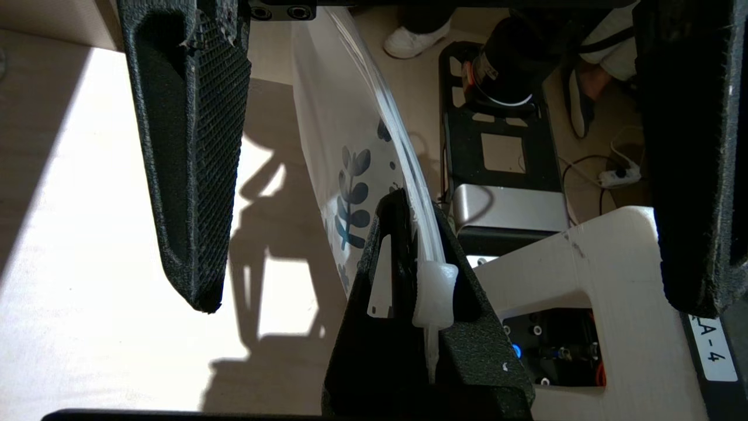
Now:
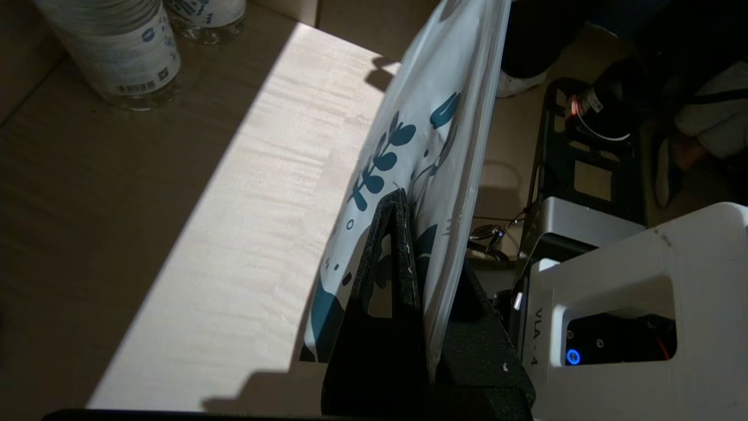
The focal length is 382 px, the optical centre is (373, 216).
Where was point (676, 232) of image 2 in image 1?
[586, 240]
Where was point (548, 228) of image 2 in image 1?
[465, 220]
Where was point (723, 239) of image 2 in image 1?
[635, 253]
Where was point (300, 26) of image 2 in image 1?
[97, 50]
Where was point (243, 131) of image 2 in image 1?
[35, 222]
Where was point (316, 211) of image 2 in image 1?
[161, 306]
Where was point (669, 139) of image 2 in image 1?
[576, 70]
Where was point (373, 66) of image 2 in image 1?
hidden
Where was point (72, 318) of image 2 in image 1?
out of view
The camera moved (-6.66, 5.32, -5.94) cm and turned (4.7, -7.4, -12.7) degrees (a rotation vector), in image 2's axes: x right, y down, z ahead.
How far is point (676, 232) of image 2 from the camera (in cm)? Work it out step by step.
In image 1: (586, 240)
Lens distortion: small
Without the rotation = (586, 240) rotated by (-4.7, 7.4, 12.7) degrees = (644, 332)
Disparity in y = 332 - 232 = 100 px
Pixels from centre = 332 - 216 = 116 px
Depth = (focal length * move down - pixels from centre * move ahead) / disparity = (382 * 5.32 - 116 * (-5.94)) / 100 = (2032.24 - (-689.04)) / 100 = 2721.28 / 100 = 27.2 cm
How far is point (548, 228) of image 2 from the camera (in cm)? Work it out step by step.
In image 1: (465, 220)
Lens distortion: small
Without the rotation = (465, 220) rotated by (-4.7, 7.4, 12.7) degrees = (513, 279)
Disparity in y = 279 - 228 = 51 px
Pixels from centre = 279 - 216 = 63 px
Depth = (focal length * move down - pixels from centre * move ahead) / disparity = (382 * 5.32 - 63 * (-5.94)) / 51 = (2032.24 - (-374.22)) / 51 = 2406.46 / 51 = 47.2 cm
